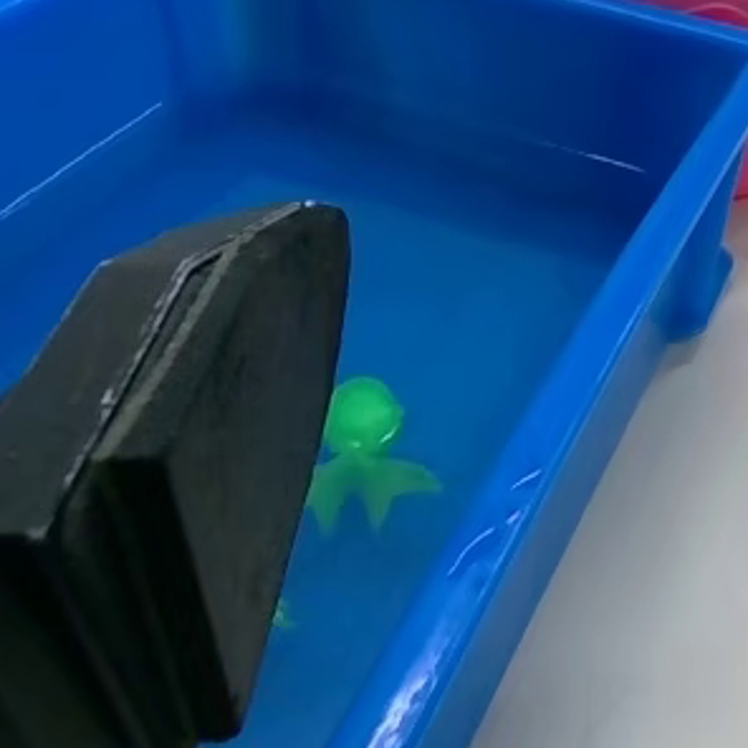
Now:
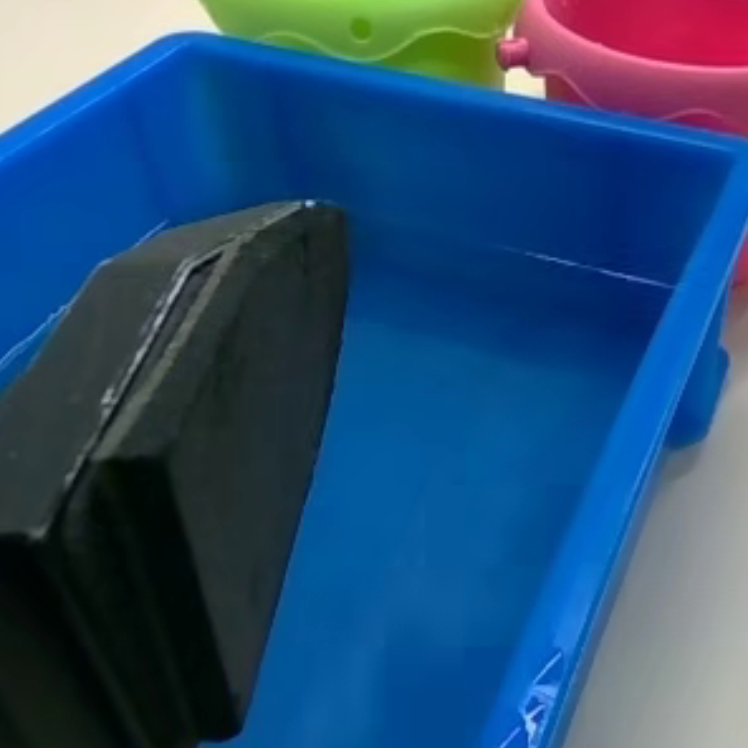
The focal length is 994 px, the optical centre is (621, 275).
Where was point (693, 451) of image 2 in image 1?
[691, 345]
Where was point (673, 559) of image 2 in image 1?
[662, 444]
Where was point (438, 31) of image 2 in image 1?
out of view
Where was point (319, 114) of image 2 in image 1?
out of view
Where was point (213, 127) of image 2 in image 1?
out of view
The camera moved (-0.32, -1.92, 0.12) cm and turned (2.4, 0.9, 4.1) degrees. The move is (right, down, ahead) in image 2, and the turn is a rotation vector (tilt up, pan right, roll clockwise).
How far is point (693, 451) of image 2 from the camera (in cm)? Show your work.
Same point in image 1: (691, 345)
Lens distortion: small
Without the rotation = (691, 345) rotated by (-2.4, -0.9, -4.1) degrees = (682, 382)
Disparity in y = 382 - 451 = -69 px
Pixels from centre = 382 - 275 = 107 px
Depth = (focal length * move down - pixels from centre * move ahead) / disparity = (994 * (-1.92) - 107 * 0.12) / (-69) = (-1908.48 - 12.84) / (-69) = -1921.32 / (-69) = 27.8 cm
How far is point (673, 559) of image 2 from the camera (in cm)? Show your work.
Same point in image 1: (662, 444)
Lens distortion: small
Without the rotation = (662, 444) rotated by (-2.4, -0.9, -4.1) degrees = (660, 484)
Disparity in y = 484 - 559 = -75 px
Pixels from centre = 484 - 275 = 209 px
Depth = (focal length * move down - pixels from centre * move ahead) / disparity = (994 * (-1.92) - 209 * 0.12) / (-75) = (-1908.48 - 25.08) / (-75) = -1933.56 / (-75) = 25.8 cm
